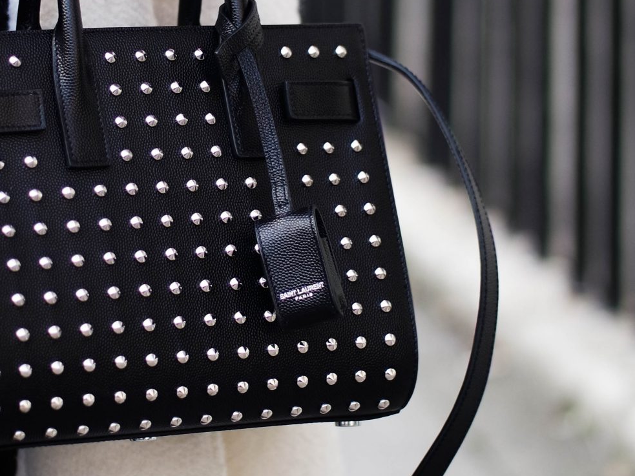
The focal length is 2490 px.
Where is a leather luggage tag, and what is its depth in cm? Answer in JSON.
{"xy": [300, 267], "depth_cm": 115.9}
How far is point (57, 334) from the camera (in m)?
1.135
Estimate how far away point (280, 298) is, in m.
1.154
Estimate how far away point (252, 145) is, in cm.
120.3
